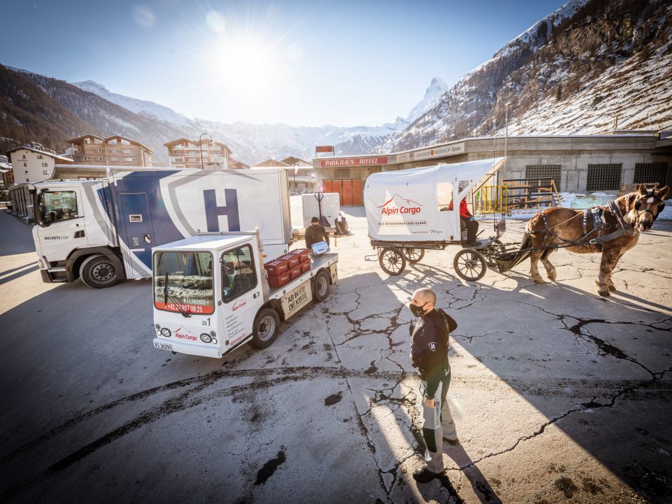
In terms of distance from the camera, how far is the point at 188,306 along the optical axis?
479cm

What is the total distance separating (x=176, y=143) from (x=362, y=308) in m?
74.7

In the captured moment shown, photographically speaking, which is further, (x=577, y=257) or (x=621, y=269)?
(x=577, y=257)

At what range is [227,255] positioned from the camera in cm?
488

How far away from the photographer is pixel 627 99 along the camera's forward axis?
3830 cm

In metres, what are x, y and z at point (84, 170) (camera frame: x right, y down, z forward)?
(-13.44, -4.35, 15.99)

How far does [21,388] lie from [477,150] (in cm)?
2331

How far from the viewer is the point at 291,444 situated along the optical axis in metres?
3.57

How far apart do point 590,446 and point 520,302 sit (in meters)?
4.10

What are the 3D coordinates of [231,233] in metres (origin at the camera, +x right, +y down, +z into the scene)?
(-2.08, -0.37, 5.96)

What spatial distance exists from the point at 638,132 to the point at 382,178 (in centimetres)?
2771

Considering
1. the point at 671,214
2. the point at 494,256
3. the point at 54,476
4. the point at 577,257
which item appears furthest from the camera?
the point at 671,214

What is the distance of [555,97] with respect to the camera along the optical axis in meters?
65.0

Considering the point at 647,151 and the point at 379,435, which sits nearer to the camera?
the point at 379,435

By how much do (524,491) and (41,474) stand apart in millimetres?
5233

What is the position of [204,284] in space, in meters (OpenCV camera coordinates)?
(-2.09, 0.51, 4.73)

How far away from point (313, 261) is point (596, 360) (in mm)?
6054

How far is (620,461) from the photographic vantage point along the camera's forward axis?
9.93 ft

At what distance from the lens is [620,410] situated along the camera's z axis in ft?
12.1

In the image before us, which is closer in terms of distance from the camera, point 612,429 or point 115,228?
point 612,429

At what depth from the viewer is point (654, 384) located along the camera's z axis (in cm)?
409

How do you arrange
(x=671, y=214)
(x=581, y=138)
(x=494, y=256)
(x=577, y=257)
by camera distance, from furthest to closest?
(x=581, y=138)
(x=671, y=214)
(x=577, y=257)
(x=494, y=256)

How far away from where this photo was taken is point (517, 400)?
399 cm
